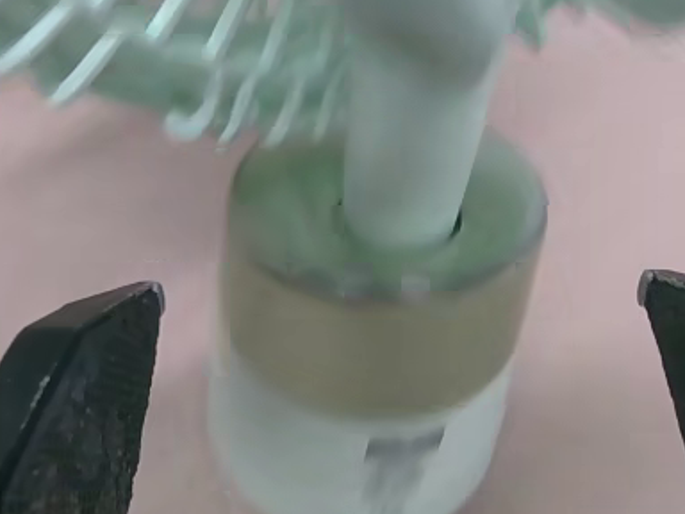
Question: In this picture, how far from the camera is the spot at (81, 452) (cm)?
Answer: about 7.0 cm

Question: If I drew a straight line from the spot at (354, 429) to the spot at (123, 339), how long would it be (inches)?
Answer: about 2.4 in

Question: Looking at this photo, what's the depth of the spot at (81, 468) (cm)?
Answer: about 7.0 cm

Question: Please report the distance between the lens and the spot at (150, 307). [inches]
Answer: about 3.7 in

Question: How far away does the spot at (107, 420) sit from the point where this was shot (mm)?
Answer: about 77 mm

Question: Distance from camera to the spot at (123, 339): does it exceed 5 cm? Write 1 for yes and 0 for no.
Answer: 1

